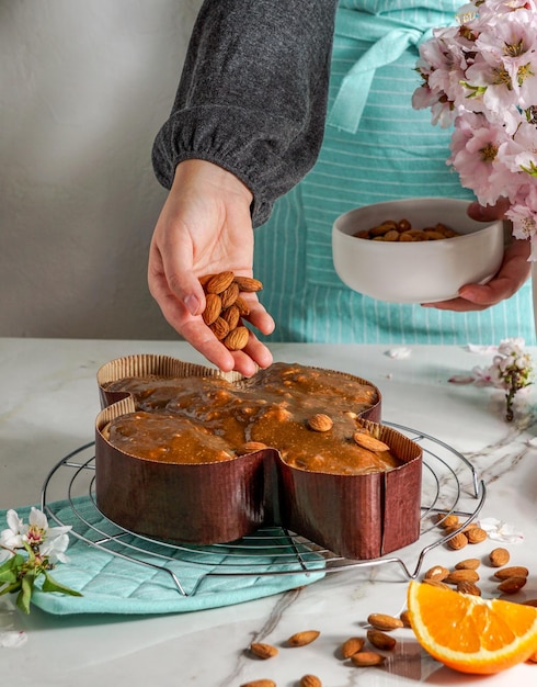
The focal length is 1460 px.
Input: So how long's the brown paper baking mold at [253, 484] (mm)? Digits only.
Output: 230
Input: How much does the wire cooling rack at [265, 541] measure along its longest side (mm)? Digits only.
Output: 311
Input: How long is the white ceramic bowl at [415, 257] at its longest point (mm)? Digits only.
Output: 145
